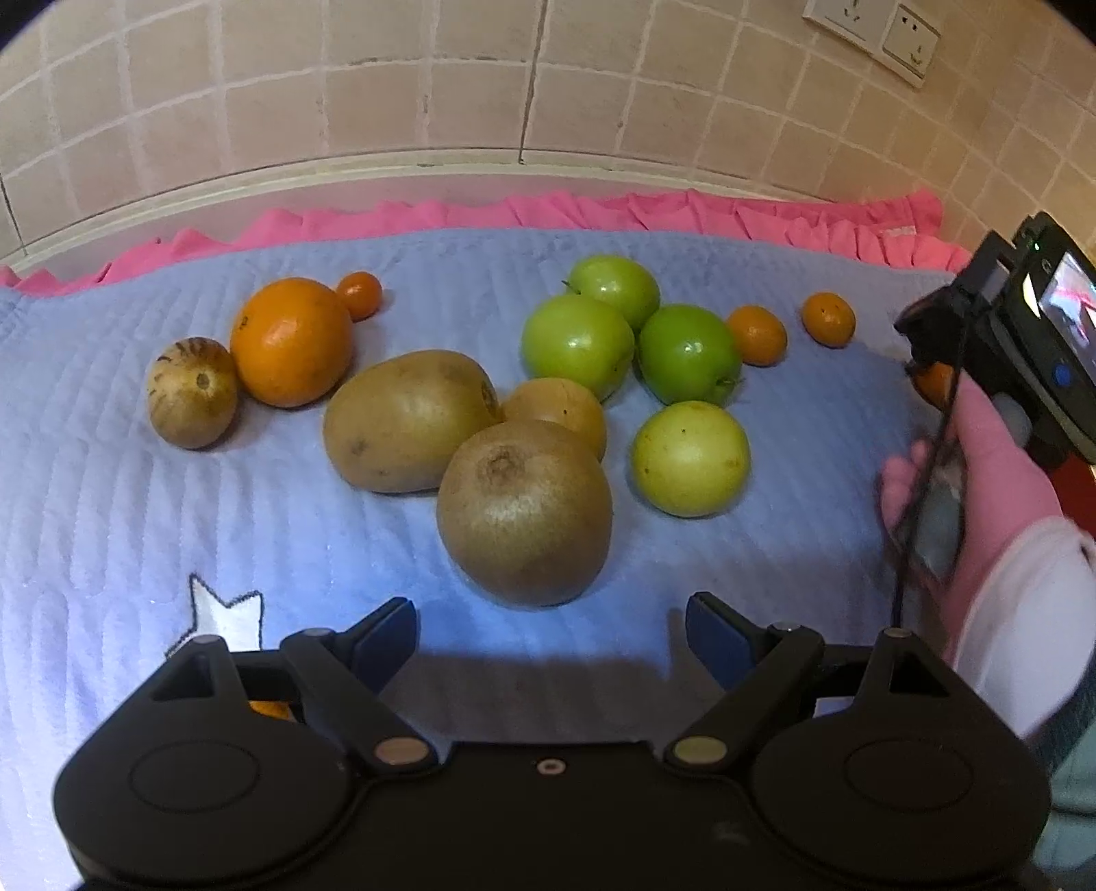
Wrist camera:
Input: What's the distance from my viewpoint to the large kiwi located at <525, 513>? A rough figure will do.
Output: That's 138 millimeters.
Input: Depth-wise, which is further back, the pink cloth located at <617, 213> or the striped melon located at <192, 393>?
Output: The pink cloth, by depth.
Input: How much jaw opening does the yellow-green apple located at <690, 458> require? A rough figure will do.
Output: Around 49 millimeters, I'd say.
